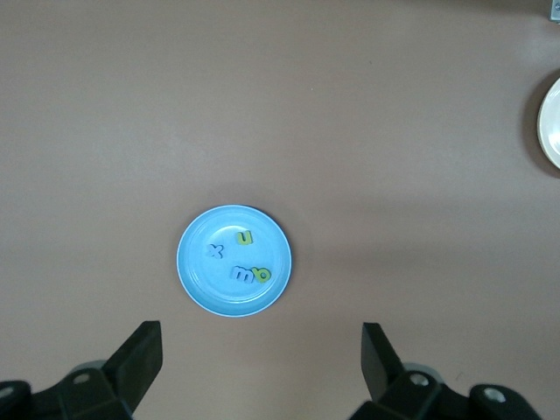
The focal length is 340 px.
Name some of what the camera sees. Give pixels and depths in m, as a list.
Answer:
- blue plate [199,273]: 0.611 m

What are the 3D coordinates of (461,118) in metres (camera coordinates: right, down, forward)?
(0.315, -0.168, 0.593)

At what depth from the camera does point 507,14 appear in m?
0.58

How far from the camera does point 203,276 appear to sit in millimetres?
612

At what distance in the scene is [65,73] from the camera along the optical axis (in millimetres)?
578

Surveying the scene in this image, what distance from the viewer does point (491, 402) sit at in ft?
0.30

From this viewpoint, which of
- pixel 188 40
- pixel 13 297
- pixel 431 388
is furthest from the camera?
pixel 13 297

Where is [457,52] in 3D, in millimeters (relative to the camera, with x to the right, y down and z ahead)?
(301, -280, 581)

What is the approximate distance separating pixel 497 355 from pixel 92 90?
2.903 feet

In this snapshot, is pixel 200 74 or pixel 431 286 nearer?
pixel 200 74

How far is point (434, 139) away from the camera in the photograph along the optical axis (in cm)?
59.7

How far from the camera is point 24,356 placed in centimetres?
63.1

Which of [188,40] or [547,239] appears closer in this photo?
[188,40]

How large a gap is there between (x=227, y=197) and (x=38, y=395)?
0.51m

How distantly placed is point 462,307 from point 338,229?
279mm

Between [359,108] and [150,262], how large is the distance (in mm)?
464

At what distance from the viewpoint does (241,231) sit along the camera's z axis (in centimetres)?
60.6

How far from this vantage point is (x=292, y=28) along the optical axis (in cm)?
57.4
